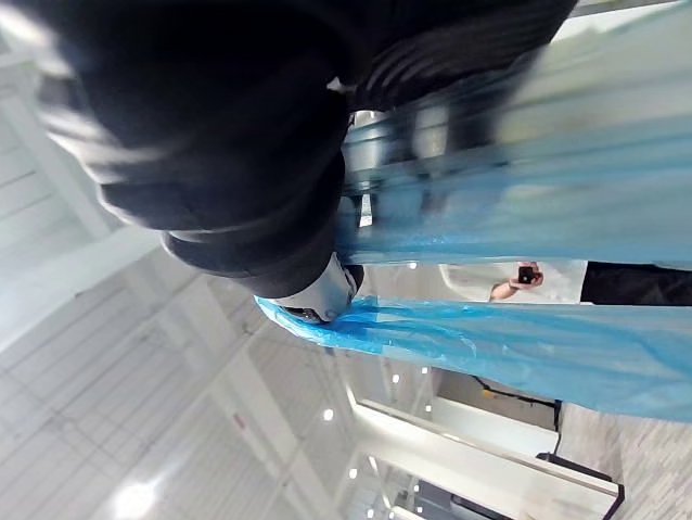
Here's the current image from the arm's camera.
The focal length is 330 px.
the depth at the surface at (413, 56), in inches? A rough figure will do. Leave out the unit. 3
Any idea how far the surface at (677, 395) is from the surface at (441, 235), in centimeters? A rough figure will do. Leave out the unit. 12
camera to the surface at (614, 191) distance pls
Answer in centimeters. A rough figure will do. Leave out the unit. 13
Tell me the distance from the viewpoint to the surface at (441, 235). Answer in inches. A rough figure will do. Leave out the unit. 4
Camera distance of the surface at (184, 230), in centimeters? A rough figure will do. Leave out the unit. 7
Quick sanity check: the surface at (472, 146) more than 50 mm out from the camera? Yep
